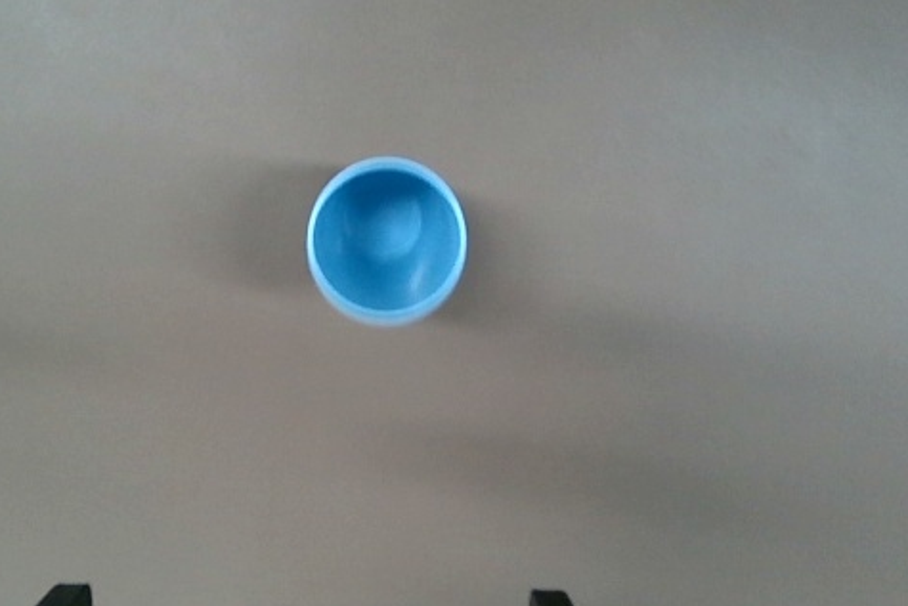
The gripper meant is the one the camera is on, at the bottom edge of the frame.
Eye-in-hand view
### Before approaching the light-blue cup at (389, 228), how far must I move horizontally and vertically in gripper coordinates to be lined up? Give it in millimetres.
28 to the right / 91 up

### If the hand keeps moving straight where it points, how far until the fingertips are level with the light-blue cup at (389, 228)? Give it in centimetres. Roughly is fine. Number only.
31

